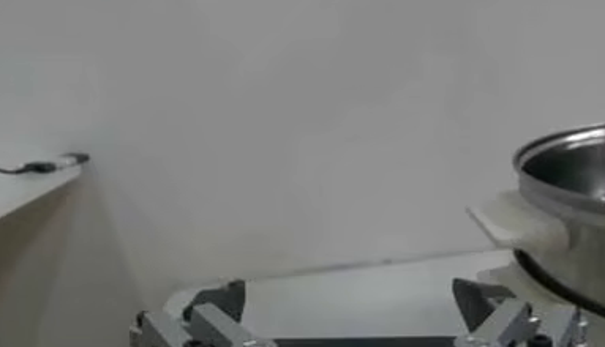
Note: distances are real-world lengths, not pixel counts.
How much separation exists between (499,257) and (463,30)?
0.326m

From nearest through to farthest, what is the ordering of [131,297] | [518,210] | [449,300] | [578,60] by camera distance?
[518,210]
[449,300]
[578,60]
[131,297]

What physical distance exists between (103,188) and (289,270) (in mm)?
297

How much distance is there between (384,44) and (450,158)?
0.617 feet

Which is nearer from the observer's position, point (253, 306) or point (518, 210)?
point (518, 210)

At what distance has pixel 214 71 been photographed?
715 mm

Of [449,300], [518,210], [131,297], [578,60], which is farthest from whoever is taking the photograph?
[131,297]

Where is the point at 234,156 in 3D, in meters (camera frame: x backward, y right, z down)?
(-0.745, -0.096, -0.024)

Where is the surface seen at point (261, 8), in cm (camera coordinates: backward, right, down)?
(-69.3, -5.4, -22.0)

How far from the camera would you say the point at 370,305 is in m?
0.664

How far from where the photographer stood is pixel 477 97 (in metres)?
0.716

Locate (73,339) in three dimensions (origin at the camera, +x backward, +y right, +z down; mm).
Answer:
(-817, -354, 257)

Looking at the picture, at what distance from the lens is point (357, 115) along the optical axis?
0.726 metres

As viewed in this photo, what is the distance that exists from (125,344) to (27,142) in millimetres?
337

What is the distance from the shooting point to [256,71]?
71.4cm

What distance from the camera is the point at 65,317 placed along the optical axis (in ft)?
2.653

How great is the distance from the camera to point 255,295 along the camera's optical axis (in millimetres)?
736

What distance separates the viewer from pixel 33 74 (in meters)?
0.722

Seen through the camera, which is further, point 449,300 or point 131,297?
point 131,297

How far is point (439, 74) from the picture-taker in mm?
710

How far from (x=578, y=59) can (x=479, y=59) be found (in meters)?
0.140

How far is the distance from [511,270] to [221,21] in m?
0.495
